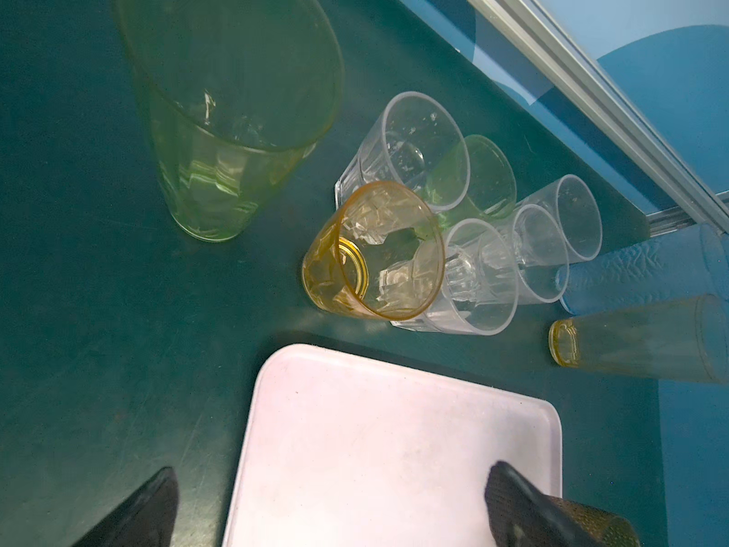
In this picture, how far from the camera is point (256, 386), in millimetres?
211 mm.
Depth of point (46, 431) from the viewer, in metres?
0.153 m.
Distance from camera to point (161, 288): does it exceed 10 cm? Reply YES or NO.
YES.
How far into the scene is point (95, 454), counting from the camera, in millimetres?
163 mm.
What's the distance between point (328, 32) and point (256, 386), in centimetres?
19.8 cm.
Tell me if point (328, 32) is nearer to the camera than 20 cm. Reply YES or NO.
YES.
